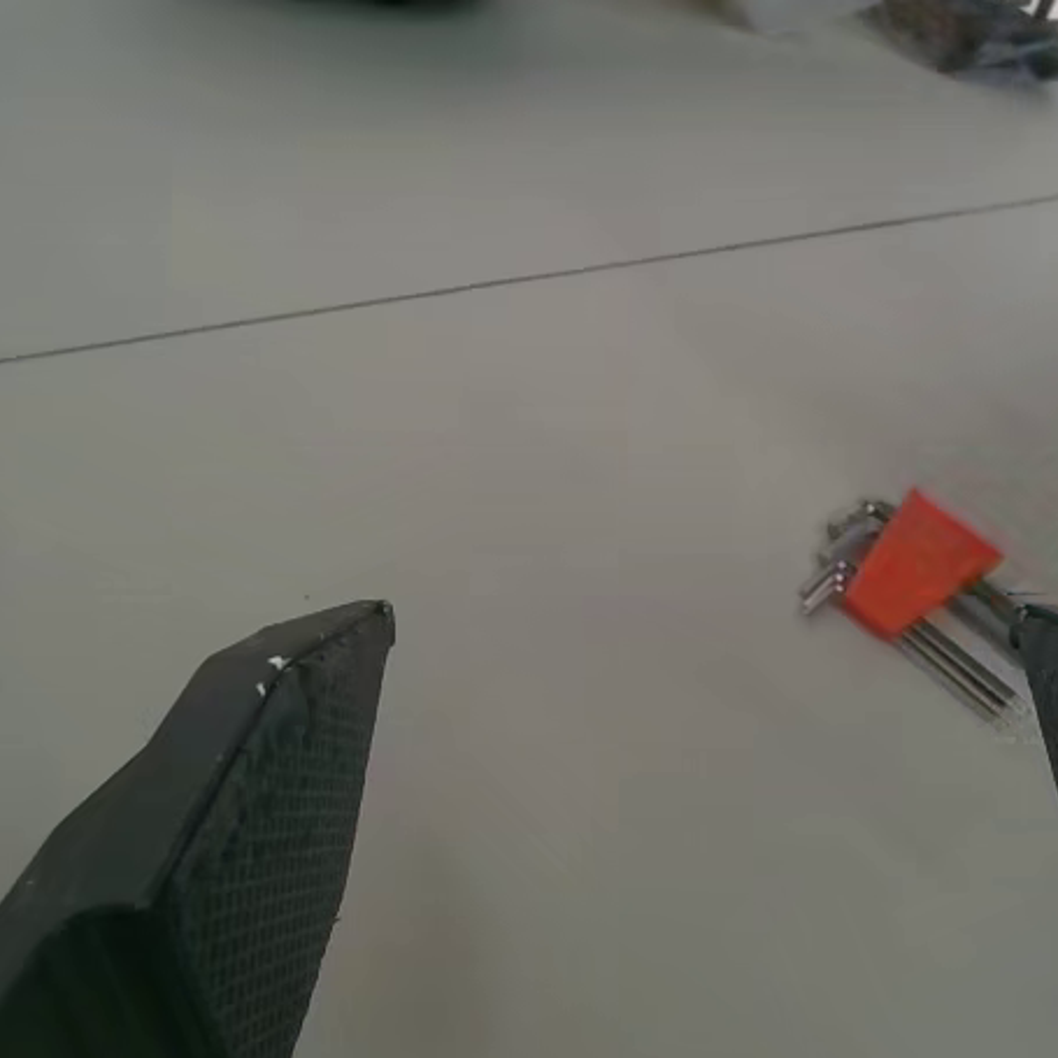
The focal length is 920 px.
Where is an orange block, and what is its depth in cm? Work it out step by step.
Position in the image: (926, 556)
Edge pixels: (874, 545), (947, 599)
Apparent size = sqrt((947 - 874)**2 + (599 - 545)**2) = 91 px
Real size ~ 2.2 cm
Distance = focal length * real size / apparent size = 920 * 2.2 / 91 = 22.2 cm
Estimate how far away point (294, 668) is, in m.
0.07
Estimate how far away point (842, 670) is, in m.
0.20
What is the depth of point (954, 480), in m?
0.26
